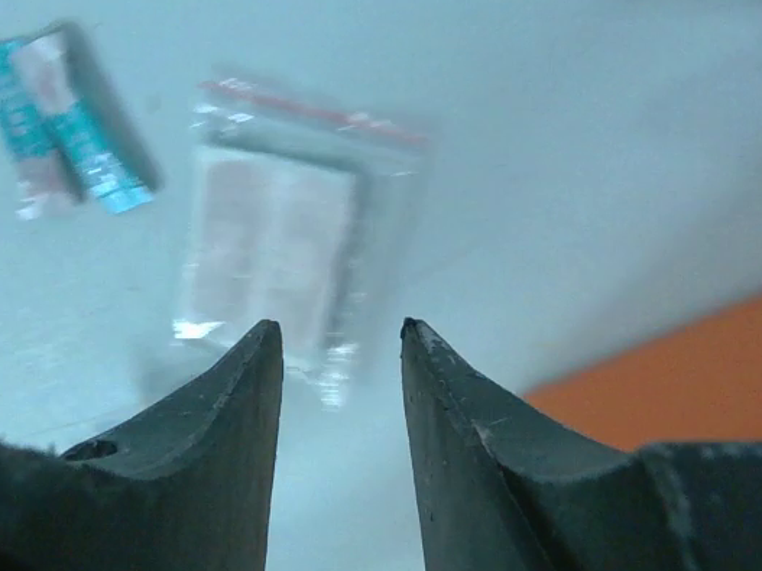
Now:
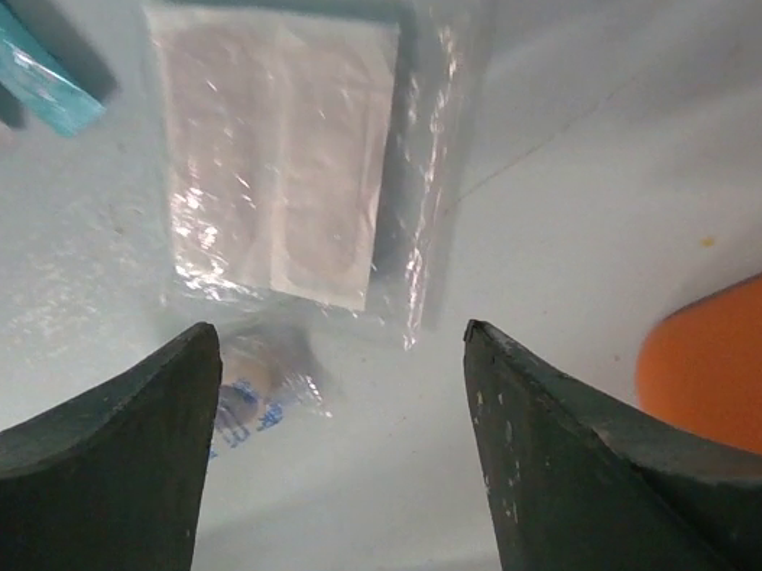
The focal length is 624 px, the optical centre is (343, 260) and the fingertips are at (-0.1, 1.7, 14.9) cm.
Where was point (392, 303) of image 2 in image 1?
[331, 370]
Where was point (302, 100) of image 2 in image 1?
[291, 217]
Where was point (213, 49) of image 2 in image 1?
[239, 177]
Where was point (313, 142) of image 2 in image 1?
[293, 245]
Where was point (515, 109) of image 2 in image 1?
[429, 238]
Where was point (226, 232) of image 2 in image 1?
[221, 300]
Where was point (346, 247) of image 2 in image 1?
[303, 322]
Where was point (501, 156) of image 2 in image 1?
[415, 269]
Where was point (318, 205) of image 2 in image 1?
[289, 289]
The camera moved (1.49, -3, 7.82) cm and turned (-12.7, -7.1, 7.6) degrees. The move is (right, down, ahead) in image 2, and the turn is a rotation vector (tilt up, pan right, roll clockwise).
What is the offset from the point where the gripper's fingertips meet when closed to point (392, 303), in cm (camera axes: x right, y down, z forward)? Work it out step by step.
Match in image 1: (331, 370)
Lens distortion: small
Without the rotation = (331, 370) rotated by (12.7, 7.1, -7.6) degrees = (414, 226)
Parallax in y = 226 - 303 = -77 px
Pixels from centre = 226 - 260 = -34 px
Depth = (focal length * move down - pixels from centre * move ahead) / parallax = (624 * (-3) - (-34) * 7.82) / (-77) = (-1872 - (-265.88)) / (-77) = -1606.12 / (-77) = 20.9 cm
Right of the camera = (x - centre x) * depth / focal length = (392 - 343) * 20.9 / 624 = 1.6 cm
Down from the camera = (y - centre y) * depth / focal length = (303 - 260) * 20.9 / 624 = 1.4 cm
From the fingertips = (right, down, depth) - fingertips = (1.6, 1.4, 20.9) - (-0.1, 1.7, 14.9) = (1.7, -0.3, 6.0) cm
Between the fingers? no
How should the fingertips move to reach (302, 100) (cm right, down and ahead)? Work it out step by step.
Match in image 1: (291, 217)
Lens distortion: small
Without the rotation = (291, 217) rotated by (12.7, 7.1, -7.6) degrees = (353, 77)
Parallax in x = 353 - 302 = 51 px
Pixels from centre = 353 - 343 = 10 px
Depth = (focal length * move right - pixels from centre * move ahead) / parallax = (624 * 1.49 - 10 * 7.82) / 51 = (929.76 - 78.2) / 51 = 851.56 / 51 = 16.7 cm
Right of the camera = (x - centre x) * depth / focal length = (302 - 343) * 16.7 / 624 = -1.1 cm
Down from the camera = (y - centre y) * depth / focal length = (100 - 260) * 16.7 / 624 = -4.3 cm
From the fingertips = (right, down, depth) - fingertips = (-1.1, -4.3, 16.7) - (-0.1, 1.7, 14.9) = (-1.0, -6.0, 1.8) cm
Between the fingers? no
